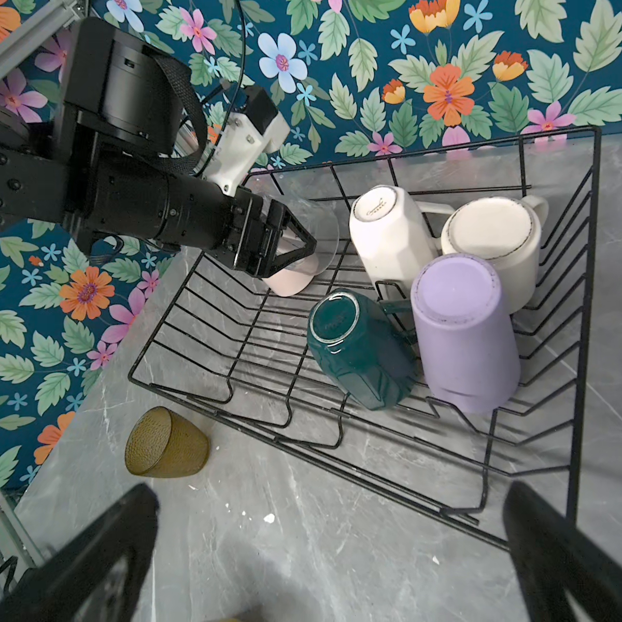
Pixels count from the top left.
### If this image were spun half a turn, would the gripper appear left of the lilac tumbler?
no

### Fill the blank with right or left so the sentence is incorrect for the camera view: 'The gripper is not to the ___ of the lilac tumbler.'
left

